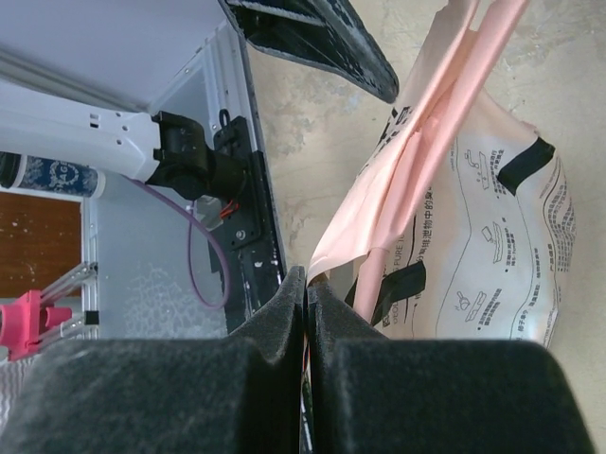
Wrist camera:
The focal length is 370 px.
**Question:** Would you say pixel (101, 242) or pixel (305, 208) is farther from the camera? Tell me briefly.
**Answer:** Looking at pixel (101, 242) and pixel (305, 208), the one further back is pixel (101, 242).

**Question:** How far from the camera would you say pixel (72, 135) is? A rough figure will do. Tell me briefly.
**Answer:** Pixel (72, 135) lies at roughly 36 cm from the camera.

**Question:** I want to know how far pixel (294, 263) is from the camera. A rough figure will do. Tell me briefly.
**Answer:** The camera is separated from pixel (294, 263) by 47 cm.

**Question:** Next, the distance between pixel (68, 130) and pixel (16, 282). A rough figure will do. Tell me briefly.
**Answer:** The 3D distance between pixel (68, 130) and pixel (16, 282) comes to 227 cm.

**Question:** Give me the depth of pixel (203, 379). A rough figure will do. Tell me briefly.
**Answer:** Measured from the camera, pixel (203, 379) is 3 cm away.

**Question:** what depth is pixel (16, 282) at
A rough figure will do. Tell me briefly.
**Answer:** From the lens, pixel (16, 282) is about 208 cm away.

